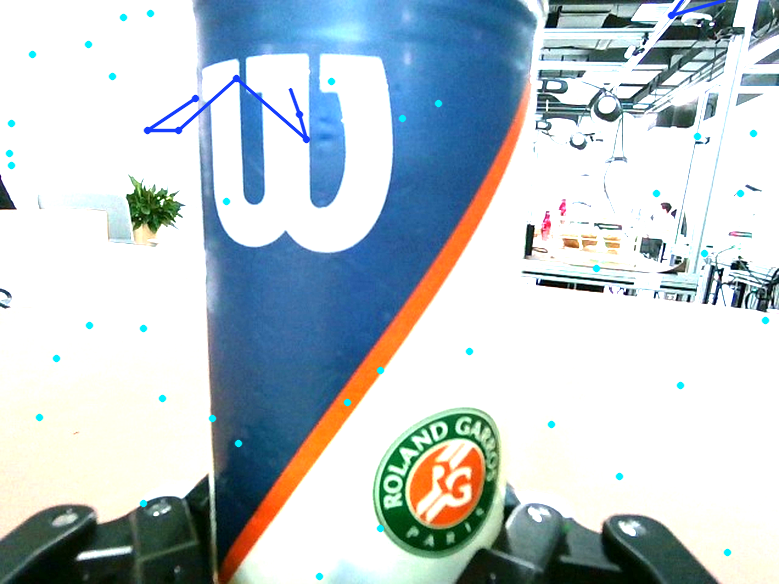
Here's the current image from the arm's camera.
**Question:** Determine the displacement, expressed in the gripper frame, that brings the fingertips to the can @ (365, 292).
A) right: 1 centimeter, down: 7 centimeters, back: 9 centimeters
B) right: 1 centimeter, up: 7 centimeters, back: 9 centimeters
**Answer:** B

